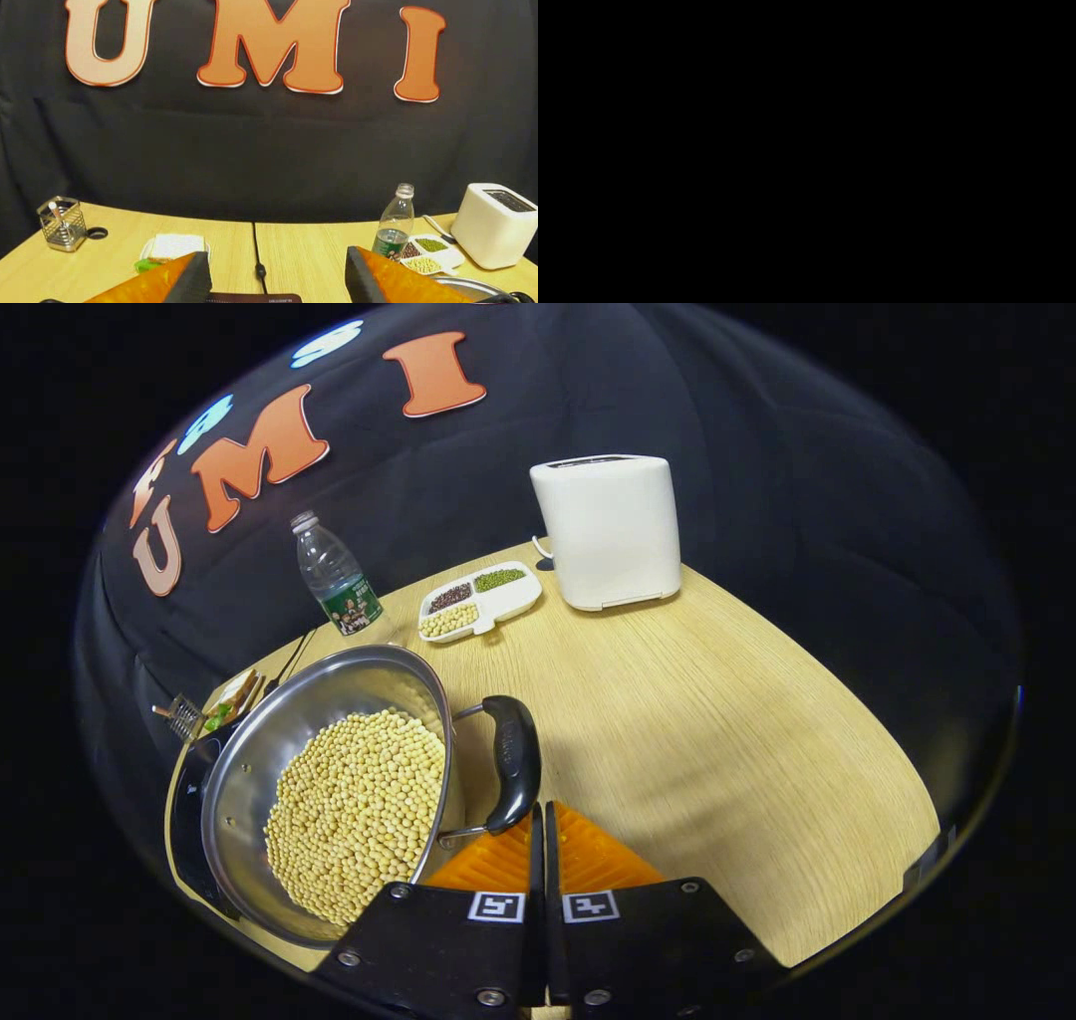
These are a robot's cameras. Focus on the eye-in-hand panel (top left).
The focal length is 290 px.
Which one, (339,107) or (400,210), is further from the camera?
(339,107)

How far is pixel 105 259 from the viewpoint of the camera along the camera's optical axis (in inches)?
19.43

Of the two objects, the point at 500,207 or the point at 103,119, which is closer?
the point at 500,207

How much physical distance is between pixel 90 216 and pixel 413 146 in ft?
3.043

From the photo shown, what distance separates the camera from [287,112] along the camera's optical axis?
0.714m

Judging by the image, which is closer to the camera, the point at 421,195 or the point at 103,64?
the point at 103,64

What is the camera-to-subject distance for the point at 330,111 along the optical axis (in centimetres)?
71.6

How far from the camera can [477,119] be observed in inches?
27.60

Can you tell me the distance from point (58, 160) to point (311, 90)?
81.6 centimetres

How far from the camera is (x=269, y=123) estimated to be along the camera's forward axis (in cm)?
71.8

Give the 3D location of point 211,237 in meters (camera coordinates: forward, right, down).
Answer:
(0.671, -0.140, 0.242)

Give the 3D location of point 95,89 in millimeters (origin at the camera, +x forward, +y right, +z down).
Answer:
(664, -475, -180)

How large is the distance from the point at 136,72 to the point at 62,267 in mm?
553

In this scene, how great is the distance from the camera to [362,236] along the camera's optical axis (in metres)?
0.718

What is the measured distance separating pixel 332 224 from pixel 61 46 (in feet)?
3.181

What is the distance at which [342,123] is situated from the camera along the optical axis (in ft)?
2.389

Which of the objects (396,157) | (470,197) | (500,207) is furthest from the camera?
(396,157)

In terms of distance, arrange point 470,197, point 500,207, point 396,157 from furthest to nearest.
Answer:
1. point 396,157
2. point 470,197
3. point 500,207

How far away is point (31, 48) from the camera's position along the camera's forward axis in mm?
593

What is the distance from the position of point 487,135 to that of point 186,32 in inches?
36.26

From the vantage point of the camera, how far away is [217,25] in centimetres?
60.9

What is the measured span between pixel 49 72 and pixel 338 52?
2.696 feet

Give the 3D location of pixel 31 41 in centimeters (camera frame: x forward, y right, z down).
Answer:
(58.3, -72.6, -35.1)
